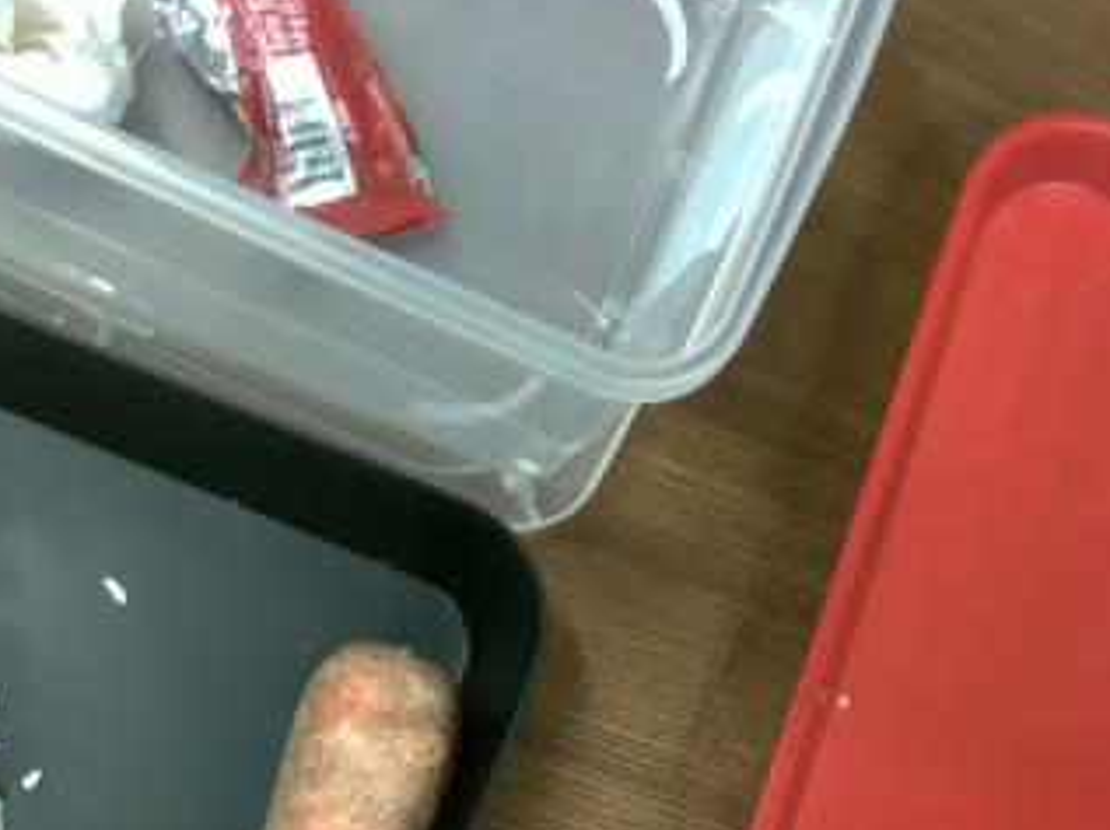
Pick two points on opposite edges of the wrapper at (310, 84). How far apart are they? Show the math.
Real size ≈ 3.7 cm
Edges: (242, 118), (373, 53)
Size in the image = √((373 - 242)² + (118 - 53)²) = 146 px
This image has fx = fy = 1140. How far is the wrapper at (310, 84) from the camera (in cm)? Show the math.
Distance from the camera = focal length × real size / size in the image = 1140 × 3.7 / 146 = 28.9 cm
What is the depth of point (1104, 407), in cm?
33.4
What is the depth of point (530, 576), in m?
0.238
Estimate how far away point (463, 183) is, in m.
0.293
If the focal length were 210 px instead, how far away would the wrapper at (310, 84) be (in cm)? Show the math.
Distance from the camera = focal length × real size / size in the image = 210 × 3.7 / 146 = 5.3 cm
